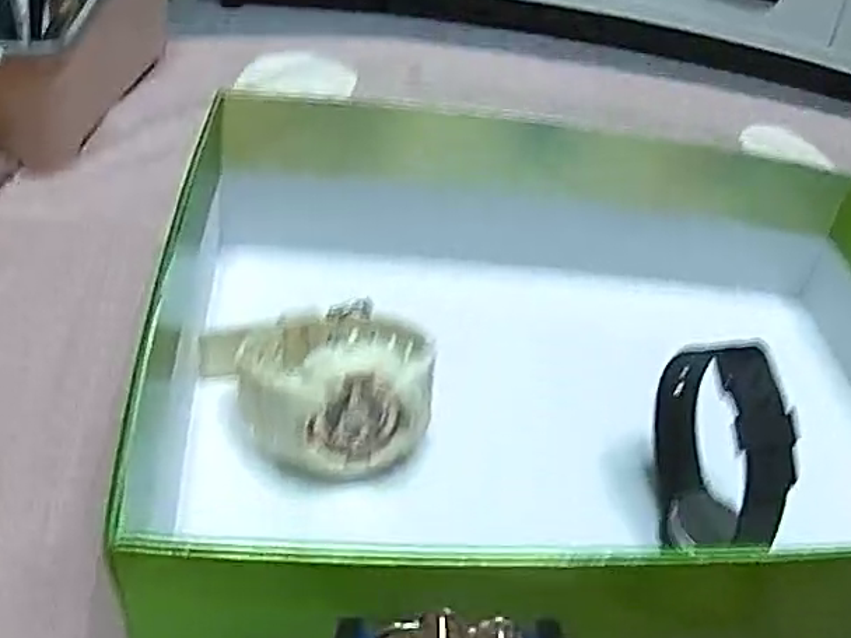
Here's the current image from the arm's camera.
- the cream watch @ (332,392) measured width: 60 millimetres
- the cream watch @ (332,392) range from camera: 245 millimetres
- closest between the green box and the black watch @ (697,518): The black watch
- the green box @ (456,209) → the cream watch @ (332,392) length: 127 millimetres
